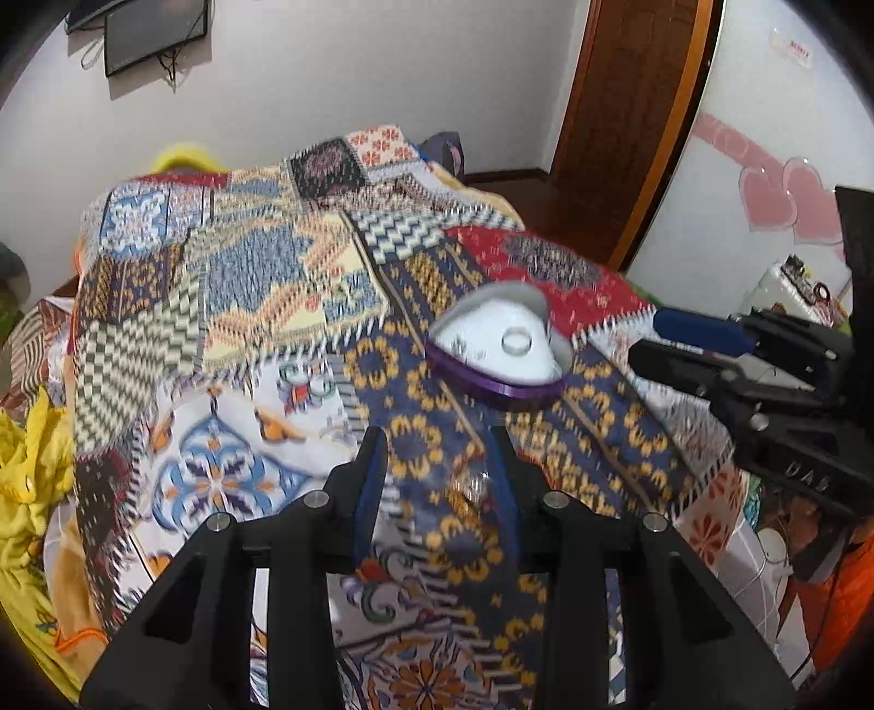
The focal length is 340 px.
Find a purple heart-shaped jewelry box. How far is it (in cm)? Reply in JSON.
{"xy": [502, 392], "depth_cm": 20.6}
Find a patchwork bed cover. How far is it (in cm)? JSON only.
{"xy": [253, 314], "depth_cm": 26.0}
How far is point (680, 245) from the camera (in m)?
0.890
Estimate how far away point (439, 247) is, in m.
0.324
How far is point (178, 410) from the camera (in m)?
0.175
